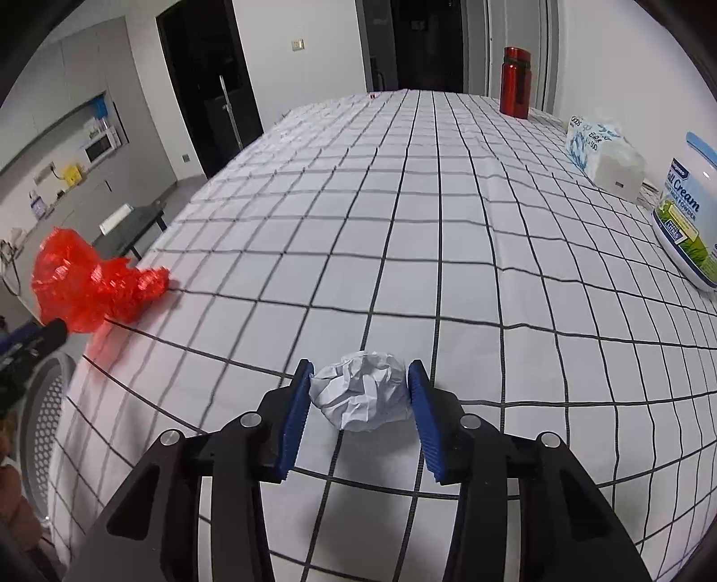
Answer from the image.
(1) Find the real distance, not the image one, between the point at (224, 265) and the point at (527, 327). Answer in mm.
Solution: 223mm.
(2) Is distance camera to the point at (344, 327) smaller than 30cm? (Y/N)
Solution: Y.
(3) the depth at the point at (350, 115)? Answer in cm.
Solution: 46.6cm.
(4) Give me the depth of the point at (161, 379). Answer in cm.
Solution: 14.3cm.
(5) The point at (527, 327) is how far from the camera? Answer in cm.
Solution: 13.9cm.
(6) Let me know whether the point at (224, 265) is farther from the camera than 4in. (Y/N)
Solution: Y.
